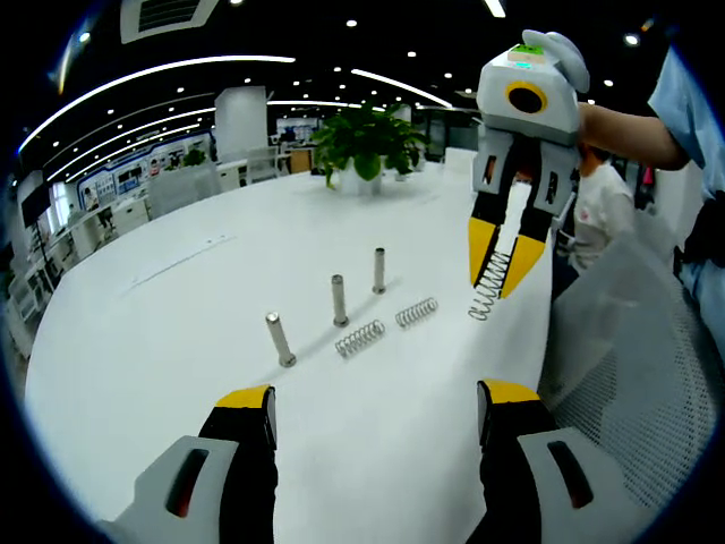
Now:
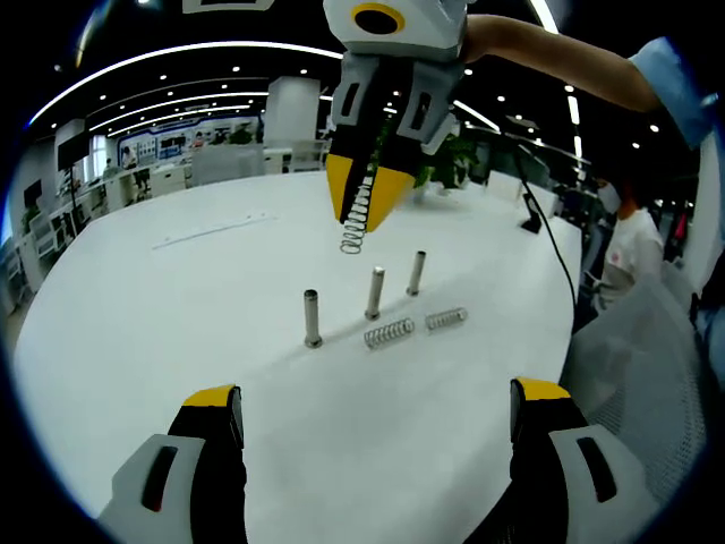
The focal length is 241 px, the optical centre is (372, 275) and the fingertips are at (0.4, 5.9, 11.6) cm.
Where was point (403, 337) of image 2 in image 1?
[375, 339]
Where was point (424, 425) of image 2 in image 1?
[407, 426]
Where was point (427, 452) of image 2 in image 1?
[414, 453]
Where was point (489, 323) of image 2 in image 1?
[461, 309]
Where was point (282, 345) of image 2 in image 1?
[259, 368]
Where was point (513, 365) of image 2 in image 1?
[492, 348]
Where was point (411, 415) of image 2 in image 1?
[394, 417]
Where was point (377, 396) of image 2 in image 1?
[358, 403]
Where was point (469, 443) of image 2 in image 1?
[455, 438]
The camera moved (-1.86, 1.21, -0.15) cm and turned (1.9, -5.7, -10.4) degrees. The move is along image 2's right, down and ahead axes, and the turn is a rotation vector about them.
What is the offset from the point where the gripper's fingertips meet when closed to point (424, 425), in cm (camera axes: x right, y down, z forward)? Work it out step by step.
Same point in image 1: (407, 426)
Lens distortion: too large to triangulate
Depth ≈ 16.0 cm
Right of the camera ≈ 4.1 cm
Down from the camera ≈ 11.8 cm
Offset = (right, down, depth) - fingertips = (4.1, 11.8, 16.0) - (0.4, 5.9, 11.6) = (3.7, 5.9, 4.4) cm
Between the fingers? no
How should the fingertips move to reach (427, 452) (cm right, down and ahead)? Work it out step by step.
Same point in image 1: (414, 453)
Lens distortion: large, but it has little effect on this depth
With the camera's turn undone = (414, 453) rotated by (-1.9, 5.7, 10.4) degrees = (405, 476)
Parallax in y = 476 - 452 = 24 px
Pixels from centre = 476 - 275 = 201 px
Depth = (focal length × move down - pixels from centre × move ahead) / parallax = (241 × 1.21 - 201 × (-0.15)) / 24 = (291.61 - (-30.15)) / 24 = 321.76 / 24 = 13.4 cm
Right of the camera ≈ 3.9 cm
Down from the camera ≈ 12.6 cm
Offset = (right, down, depth) - fingertips = (3.9, 12.6, 13.4) - (0.4, 5.9, 11.6) = (3.5, 6.7, 1.8) cm
Between the fingers? no
